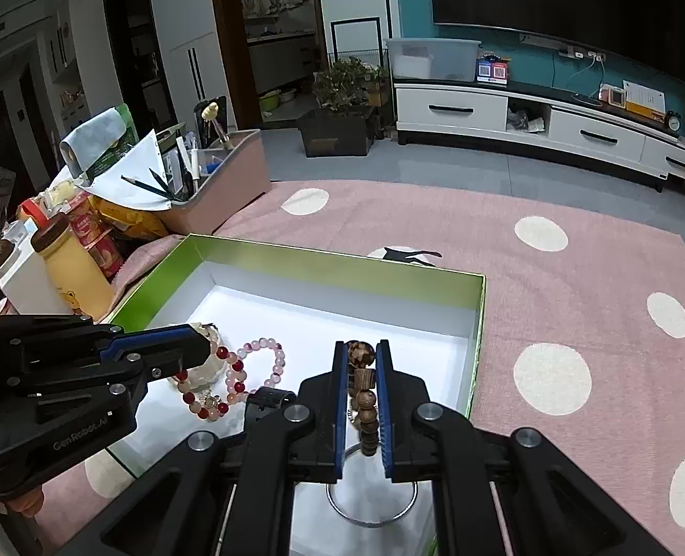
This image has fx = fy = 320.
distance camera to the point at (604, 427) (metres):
0.16
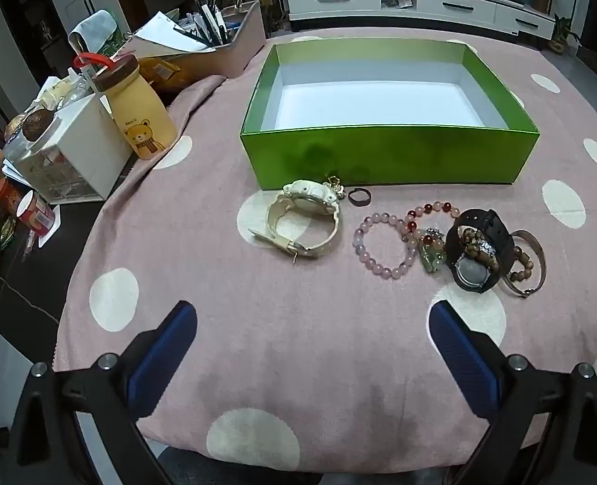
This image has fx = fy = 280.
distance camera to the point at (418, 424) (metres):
0.16
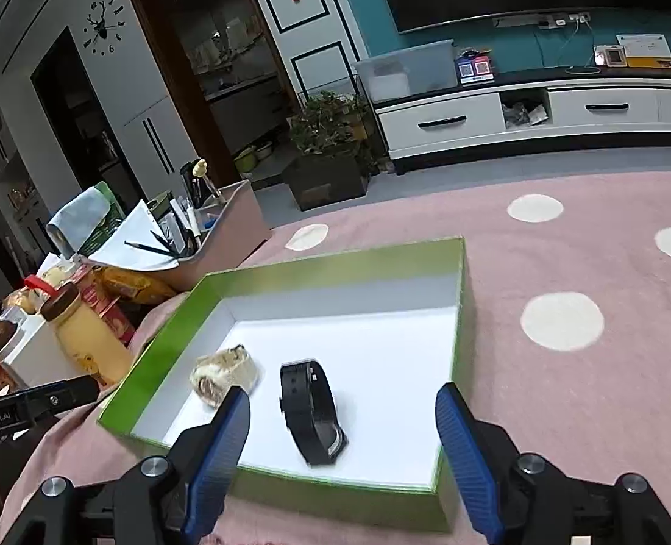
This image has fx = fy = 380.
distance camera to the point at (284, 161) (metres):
3.13
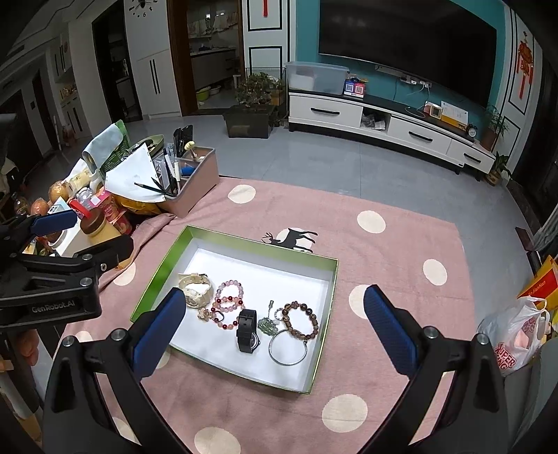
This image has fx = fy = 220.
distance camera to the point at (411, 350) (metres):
0.06
